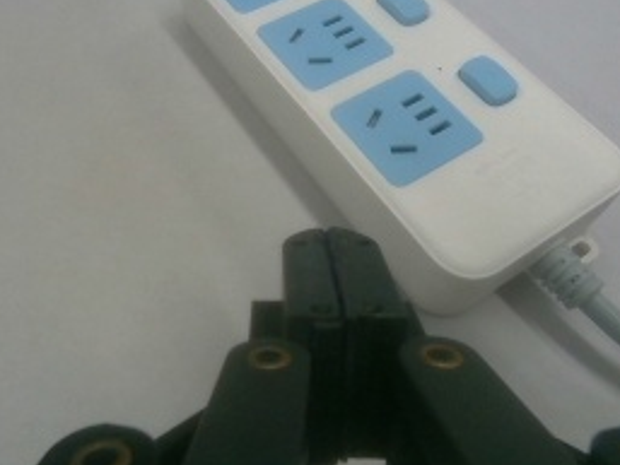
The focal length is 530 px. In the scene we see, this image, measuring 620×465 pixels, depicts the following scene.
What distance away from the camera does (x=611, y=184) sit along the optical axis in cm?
15.2

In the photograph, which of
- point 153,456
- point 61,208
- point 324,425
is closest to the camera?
point 153,456

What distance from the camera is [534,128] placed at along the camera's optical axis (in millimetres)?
160

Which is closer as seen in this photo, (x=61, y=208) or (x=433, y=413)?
(x=433, y=413)

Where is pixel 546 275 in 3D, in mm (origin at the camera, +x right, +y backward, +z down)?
(66, -151, 12)

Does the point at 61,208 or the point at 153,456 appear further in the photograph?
the point at 61,208

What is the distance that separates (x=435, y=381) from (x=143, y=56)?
0.604 ft

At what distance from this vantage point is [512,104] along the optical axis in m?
0.164

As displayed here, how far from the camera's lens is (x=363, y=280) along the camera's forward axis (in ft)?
0.299

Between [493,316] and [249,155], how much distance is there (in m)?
0.096

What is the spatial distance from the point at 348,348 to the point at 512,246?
77 millimetres

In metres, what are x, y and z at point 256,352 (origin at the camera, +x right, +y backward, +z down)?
(-0.008, -0.074, 0.017)

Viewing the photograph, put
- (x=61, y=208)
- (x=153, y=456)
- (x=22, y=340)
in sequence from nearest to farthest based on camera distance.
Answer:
(x=153, y=456) < (x=22, y=340) < (x=61, y=208)

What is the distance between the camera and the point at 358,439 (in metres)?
0.082

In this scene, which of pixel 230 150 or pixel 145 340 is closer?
pixel 145 340

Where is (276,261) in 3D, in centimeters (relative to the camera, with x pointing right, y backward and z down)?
(-1.1, -16.7, 0.9)

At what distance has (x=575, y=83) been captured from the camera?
0.696 ft

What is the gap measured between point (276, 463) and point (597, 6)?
254mm

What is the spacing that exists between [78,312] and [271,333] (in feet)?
0.311

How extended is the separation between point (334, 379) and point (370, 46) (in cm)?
12.5

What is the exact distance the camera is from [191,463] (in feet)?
0.174

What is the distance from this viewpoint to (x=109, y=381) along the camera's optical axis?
14.6 centimetres

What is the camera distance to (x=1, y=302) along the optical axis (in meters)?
0.155
